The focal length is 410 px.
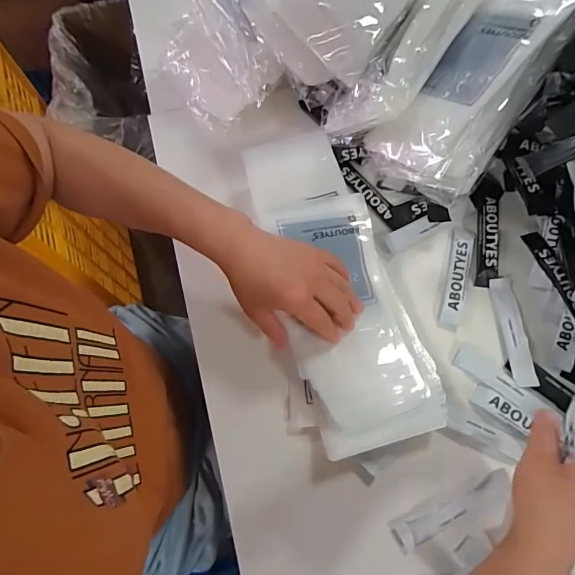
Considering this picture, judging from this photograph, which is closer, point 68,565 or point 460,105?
point 68,565

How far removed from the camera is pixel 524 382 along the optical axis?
432 mm

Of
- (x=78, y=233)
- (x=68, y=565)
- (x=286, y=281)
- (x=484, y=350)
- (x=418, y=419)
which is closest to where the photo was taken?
(x=68, y=565)

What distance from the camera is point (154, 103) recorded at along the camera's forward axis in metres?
0.526

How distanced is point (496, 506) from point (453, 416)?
3.53 inches

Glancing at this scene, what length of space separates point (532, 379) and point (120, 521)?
1.344 ft

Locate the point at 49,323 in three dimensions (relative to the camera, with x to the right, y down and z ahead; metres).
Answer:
(-0.181, 0.027, 0.310)

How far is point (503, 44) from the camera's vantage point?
0.411m

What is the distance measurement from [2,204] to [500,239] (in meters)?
0.487

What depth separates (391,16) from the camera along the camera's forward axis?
0.419 meters

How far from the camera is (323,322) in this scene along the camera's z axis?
37.8 centimetres

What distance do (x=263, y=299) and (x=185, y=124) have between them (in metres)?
0.287

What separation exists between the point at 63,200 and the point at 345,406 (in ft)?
1.084

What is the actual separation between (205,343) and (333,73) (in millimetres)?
323

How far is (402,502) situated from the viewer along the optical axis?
15.91 inches

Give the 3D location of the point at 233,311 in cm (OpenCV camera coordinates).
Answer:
(-6.1, 2.7, 45.9)

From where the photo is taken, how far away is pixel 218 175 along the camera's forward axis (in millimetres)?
518

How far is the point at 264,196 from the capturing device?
46.8cm

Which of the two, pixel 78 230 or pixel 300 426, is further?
pixel 78 230

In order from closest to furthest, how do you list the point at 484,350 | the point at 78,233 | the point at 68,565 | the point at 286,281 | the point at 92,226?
the point at 68,565 < the point at 286,281 < the point at 484,350 < the point at 78,233 < the point at 92,226

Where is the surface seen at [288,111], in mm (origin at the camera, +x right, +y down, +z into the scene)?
(1, -219, 518)

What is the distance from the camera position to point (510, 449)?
410 millimetres
